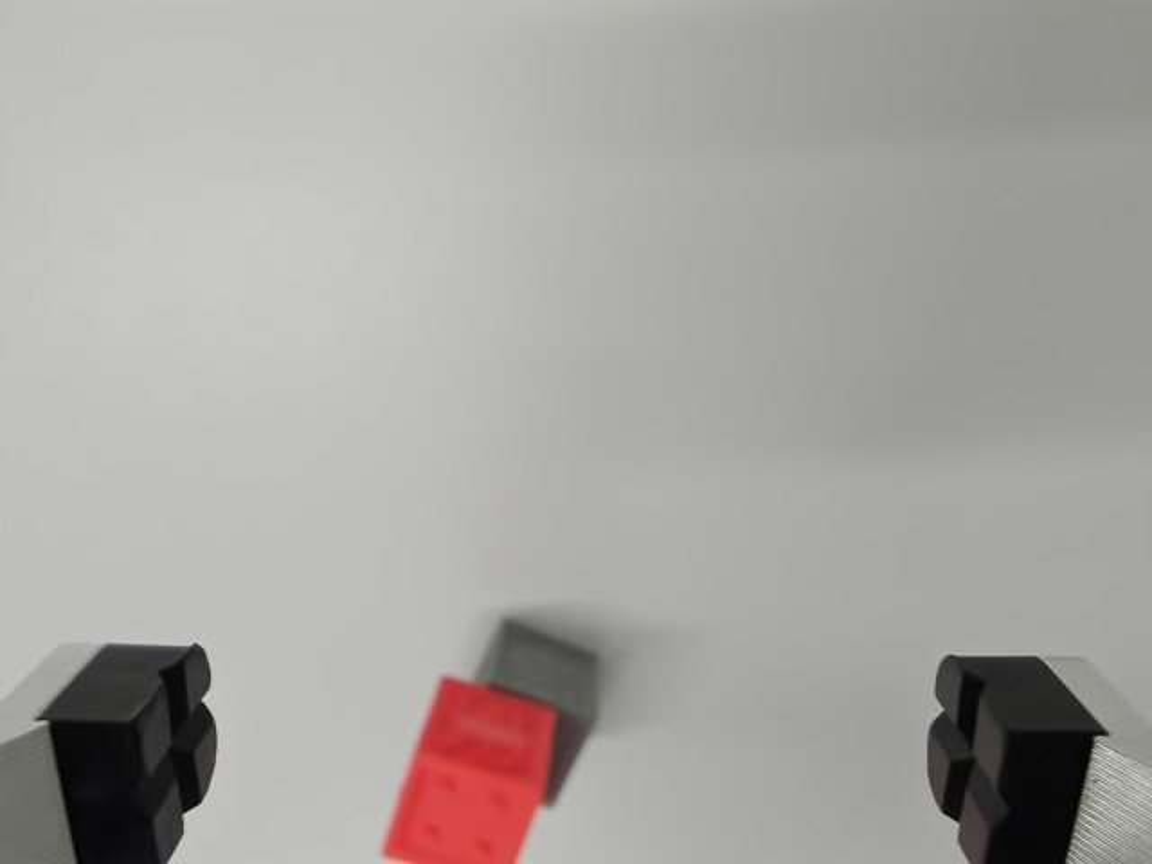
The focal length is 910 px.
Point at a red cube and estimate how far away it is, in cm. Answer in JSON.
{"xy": [474, 791], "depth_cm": 36.5}
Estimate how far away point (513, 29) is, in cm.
37.0
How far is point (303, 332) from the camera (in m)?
0.411
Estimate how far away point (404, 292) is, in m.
0.404
